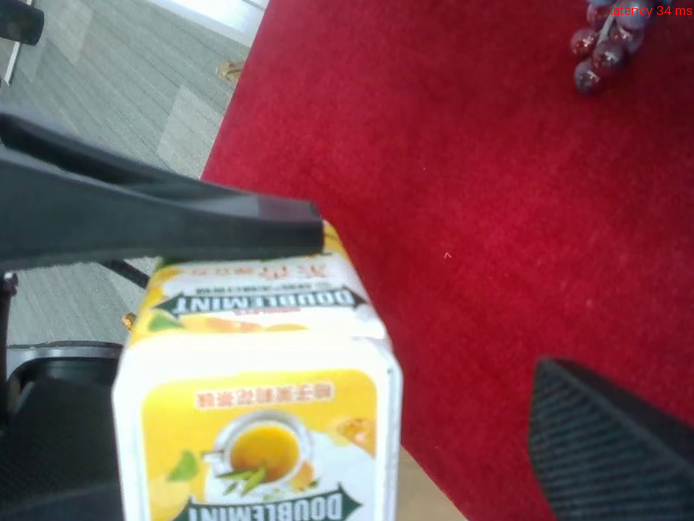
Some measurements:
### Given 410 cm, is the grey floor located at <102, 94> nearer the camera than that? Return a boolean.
True

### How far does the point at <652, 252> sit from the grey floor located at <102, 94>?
~255.1 cm.

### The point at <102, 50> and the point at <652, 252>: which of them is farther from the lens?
The point at <102, 50>.

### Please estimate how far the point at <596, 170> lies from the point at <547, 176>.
~2.9 cm.

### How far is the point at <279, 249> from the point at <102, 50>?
~278.4 cm.

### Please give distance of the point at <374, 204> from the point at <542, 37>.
~16.0 cm.

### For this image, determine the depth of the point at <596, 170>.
~36.8 cm.

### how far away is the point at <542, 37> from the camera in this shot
~40.5 cm.

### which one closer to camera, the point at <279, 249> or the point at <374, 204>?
The point at <279, 249>.

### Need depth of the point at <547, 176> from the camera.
~39.0 cm.

